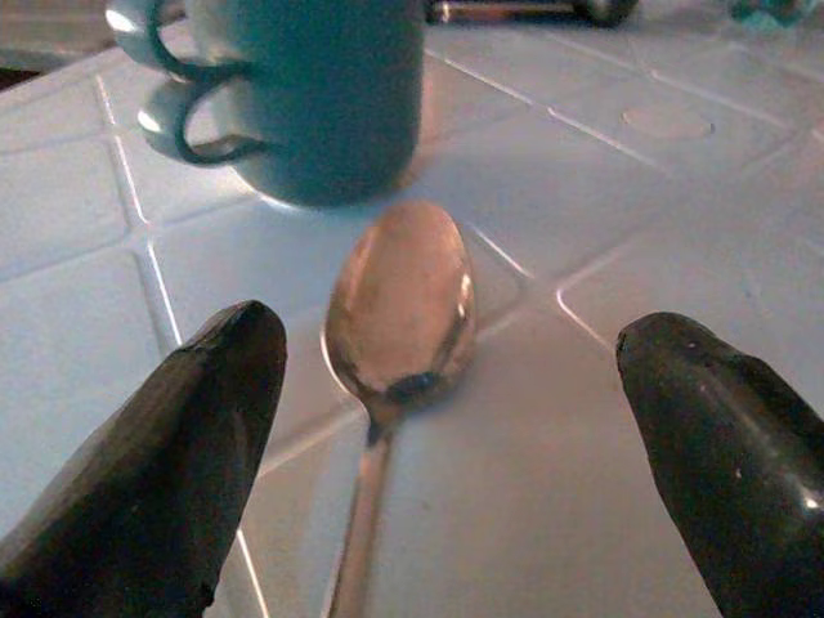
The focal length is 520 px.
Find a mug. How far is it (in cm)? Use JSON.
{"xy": [323, 90], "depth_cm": 14.9}
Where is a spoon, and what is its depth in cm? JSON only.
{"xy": [401, 303], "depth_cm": 13.7}
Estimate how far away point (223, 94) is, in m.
0.149
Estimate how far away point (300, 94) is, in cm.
14.8
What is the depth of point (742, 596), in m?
0.066
